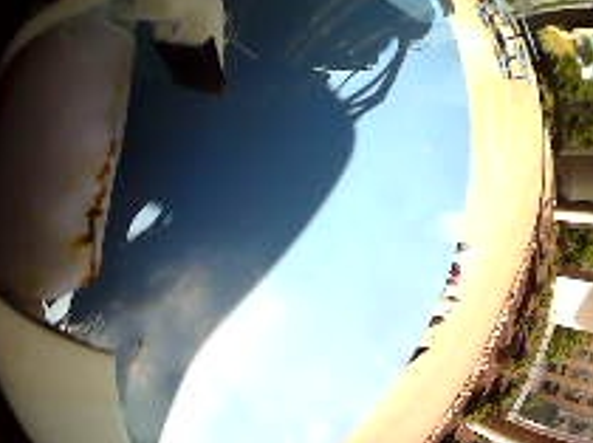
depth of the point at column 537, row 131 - 251.7 cm
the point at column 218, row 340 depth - 13.0 cm
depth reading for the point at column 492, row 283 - 194.0 cm
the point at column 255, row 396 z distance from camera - 14.2 cm
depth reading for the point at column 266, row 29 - 11.6 cm
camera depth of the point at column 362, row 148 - 15.5 cm
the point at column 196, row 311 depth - 12.3 cm
